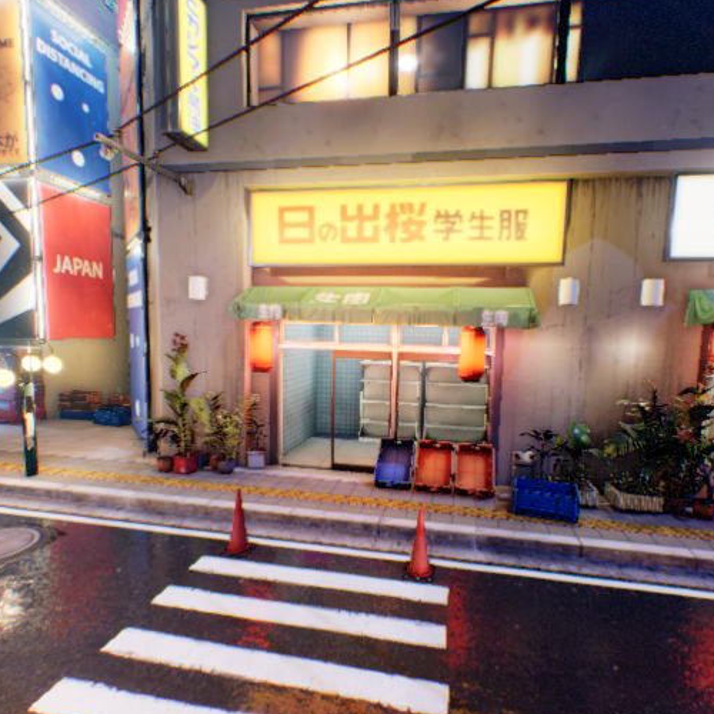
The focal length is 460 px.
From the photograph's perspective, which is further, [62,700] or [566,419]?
[566,419]

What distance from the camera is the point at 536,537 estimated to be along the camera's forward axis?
20.0ft

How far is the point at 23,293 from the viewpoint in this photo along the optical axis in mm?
13016

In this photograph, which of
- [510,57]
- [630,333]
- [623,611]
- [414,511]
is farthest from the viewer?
[510,57]

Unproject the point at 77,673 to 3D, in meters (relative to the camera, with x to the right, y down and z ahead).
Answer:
(-2.41, 2.74, 3.89)

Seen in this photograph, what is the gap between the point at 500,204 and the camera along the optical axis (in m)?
7.86

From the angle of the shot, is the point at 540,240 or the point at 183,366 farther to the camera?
the point at 183,366

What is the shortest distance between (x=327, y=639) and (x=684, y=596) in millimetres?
4188

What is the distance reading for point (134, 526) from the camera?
682 centimetres

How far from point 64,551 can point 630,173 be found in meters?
10.0

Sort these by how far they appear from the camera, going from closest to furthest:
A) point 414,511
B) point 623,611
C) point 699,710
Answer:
point 699,710 < point 623,611 < point 414,511

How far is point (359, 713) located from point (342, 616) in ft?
4.06

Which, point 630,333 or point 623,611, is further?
point 630,333

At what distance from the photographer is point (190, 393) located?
9247mm

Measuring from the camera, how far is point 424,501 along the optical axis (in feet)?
24.2

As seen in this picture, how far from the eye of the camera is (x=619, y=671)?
12.8ft

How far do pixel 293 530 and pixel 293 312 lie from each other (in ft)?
11.7

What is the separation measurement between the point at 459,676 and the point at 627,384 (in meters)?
5.83

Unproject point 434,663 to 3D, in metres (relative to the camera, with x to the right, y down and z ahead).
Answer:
(0.71, 2.80, 4.01)

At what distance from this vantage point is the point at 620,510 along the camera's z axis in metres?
7.10

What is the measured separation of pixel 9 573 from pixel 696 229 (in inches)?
423

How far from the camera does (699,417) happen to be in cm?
714

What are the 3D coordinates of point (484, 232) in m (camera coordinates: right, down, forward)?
(2.22, -2.14, 7.94)
